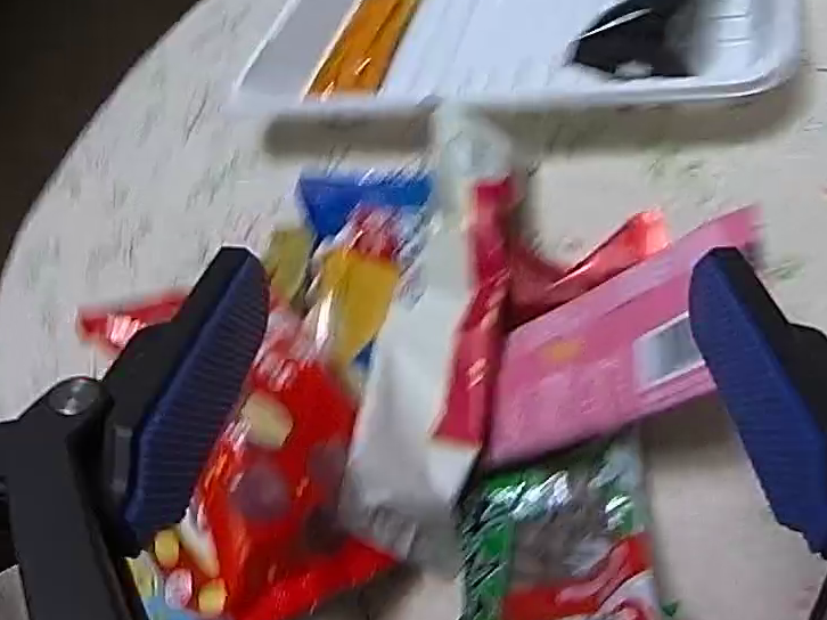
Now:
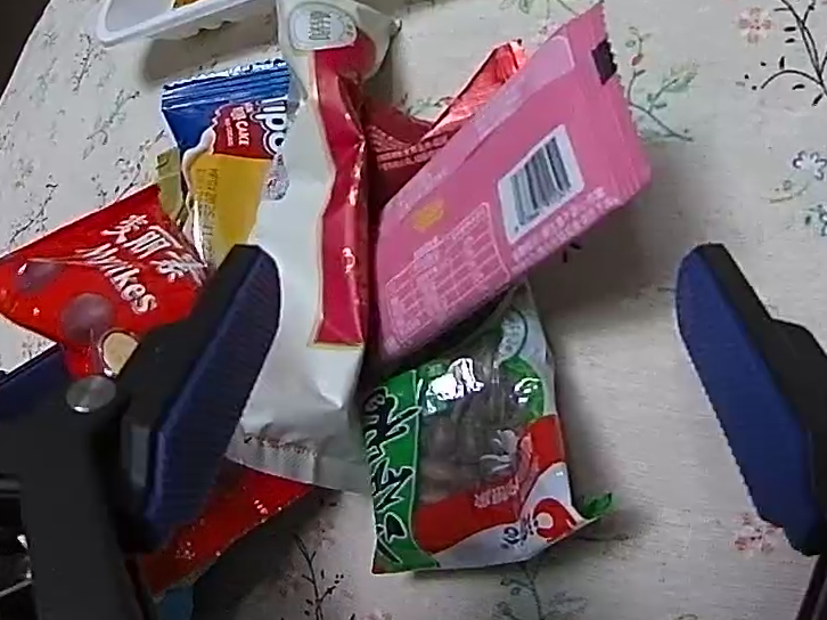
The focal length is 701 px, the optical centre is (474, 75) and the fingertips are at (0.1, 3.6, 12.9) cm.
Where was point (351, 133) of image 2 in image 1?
[495, 263]
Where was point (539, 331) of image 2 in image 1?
[639, 463]
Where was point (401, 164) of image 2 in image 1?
[535, 299]
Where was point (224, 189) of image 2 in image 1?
[357, 286]
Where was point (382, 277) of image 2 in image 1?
[503, 392]
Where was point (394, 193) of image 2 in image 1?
[524, 322]
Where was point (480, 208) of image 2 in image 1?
[616, 357]
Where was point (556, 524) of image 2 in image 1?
[636, 619]
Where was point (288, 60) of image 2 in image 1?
[434, 178]
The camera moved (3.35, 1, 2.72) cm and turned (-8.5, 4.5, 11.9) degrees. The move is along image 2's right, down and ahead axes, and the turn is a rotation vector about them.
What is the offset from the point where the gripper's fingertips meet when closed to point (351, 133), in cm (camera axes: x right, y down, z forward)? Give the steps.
Same point in image 1: (495, 263)
Lens distortion: small
Without the rotation = (495, 263) rotated by (8.5, -4.5, -11.9) degrees = (467, 153)
Disparity in x = 467 - 351 = 116 px
Pixels from centre = 467 - 474 = -7 px
Depth = (focal length * move right - pixels from centre * move ahead) / disparity = (701 * 3.35 - (-7) * 2.72) / 116 = (2348.35 - (-19.04)) / 116 = 2367.39 / 116 = 20.4 cm
Right of the camera = (x - centre x) * depth / focal length = (351 - 474) * 20.4 / 701 = -3.6 cm
Down from the camera = (y - centre y) * depth / focal length = (133 - 75) * 20.4 / 701 = 1.7 cm
Offset = (right, down, depth) - fingertips = (-3.6, 1.7, 20.4) - (0.1, 3.6, 12.9) = (-3.7, -1.9, 7.5) cm
If I closed now, would that point be between the fingertips? no
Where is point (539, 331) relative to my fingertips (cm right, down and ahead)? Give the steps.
Same point in image 1: (639, 463)
Lens distortion: too large to triangulate
Estimated depth ~ 15.5 cm
Right of the camera ~ 1.5 cm
Down from the camera ~ 6.0 cm
Offset = (right, down, depth) - fingertips = (1.5, 6.0, 15.5) - (0.1, 3.6, 12.9) = (1.4, 2.4, 2.6) cm
If I closed now, would that point be between the fingertips? no
